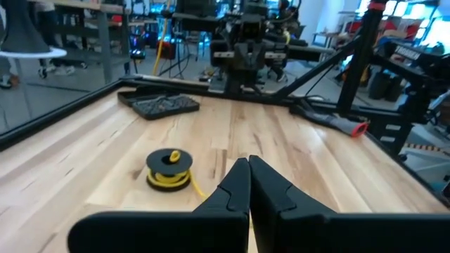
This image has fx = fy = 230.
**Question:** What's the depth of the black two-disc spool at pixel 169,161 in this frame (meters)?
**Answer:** about 0.34m

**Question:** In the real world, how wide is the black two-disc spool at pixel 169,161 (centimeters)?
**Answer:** about 5cm

